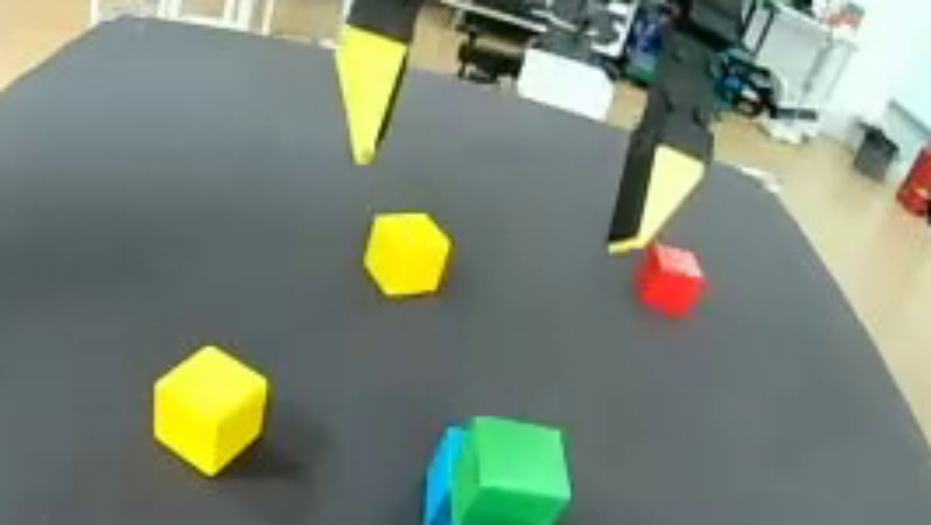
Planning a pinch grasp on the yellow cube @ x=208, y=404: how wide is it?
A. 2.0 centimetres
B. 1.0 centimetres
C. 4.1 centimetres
C
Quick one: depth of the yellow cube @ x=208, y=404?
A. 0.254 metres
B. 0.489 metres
A
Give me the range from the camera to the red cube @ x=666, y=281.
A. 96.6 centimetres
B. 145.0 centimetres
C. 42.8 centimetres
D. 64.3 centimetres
C
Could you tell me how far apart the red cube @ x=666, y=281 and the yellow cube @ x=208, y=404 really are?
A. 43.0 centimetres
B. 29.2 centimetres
B
